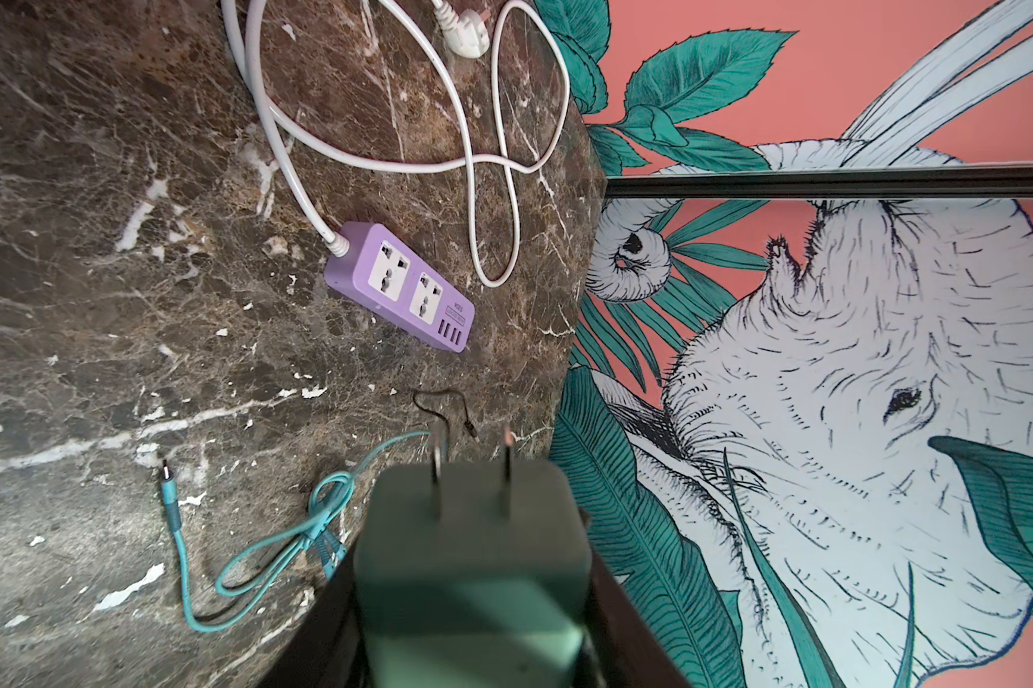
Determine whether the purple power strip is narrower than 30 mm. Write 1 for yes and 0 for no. 0
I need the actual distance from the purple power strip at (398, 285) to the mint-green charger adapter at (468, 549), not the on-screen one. Roughly 257 mm.
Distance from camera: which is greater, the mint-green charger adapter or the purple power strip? The purple power strip.
